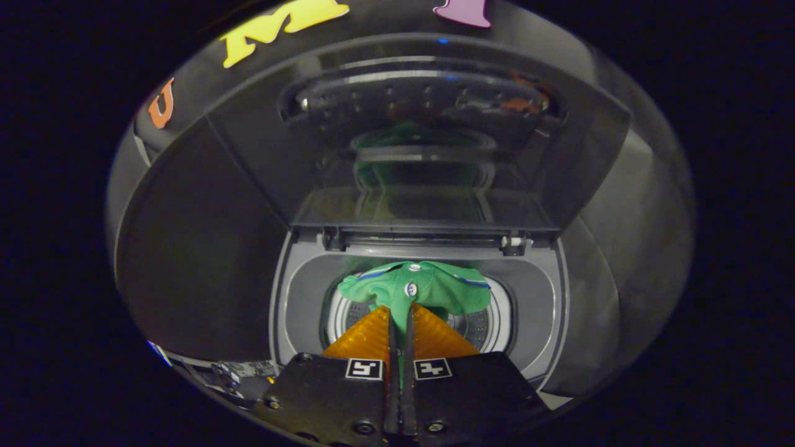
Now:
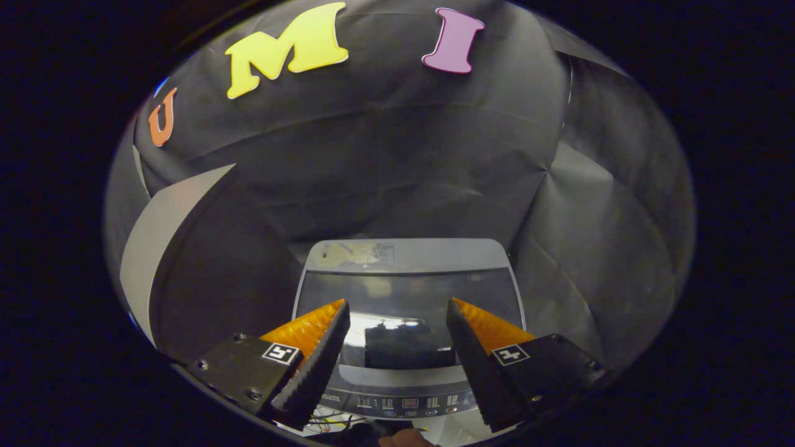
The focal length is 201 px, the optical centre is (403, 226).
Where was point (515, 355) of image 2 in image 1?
on the gripper
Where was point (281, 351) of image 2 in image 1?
on the gripper
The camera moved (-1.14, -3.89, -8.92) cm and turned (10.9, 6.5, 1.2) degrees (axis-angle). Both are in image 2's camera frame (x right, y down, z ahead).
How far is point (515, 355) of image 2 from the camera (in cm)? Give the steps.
In image 1: it moves with the camera, so can't triangulate
Estimated depth ≈ 6.1 cm
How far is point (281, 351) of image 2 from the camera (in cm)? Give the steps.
In image 1: it moves with the camera, so can't triangulate
Estimated depth ≈ 6.1 cm
